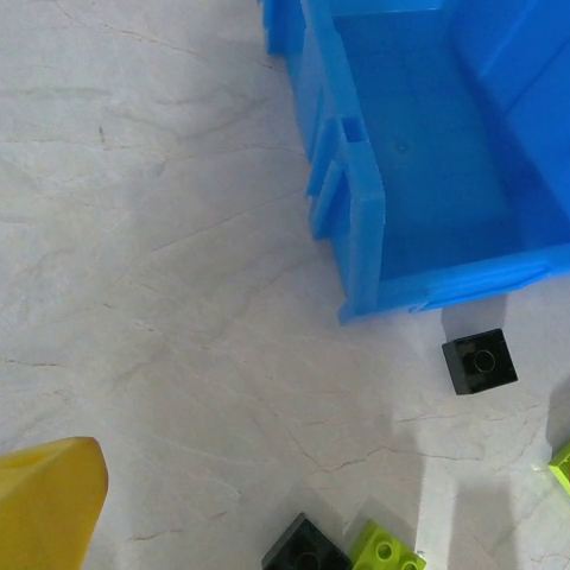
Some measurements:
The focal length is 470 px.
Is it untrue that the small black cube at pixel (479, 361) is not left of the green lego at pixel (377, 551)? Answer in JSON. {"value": "no"}
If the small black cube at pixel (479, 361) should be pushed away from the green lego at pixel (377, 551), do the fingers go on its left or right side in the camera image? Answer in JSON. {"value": "left"}
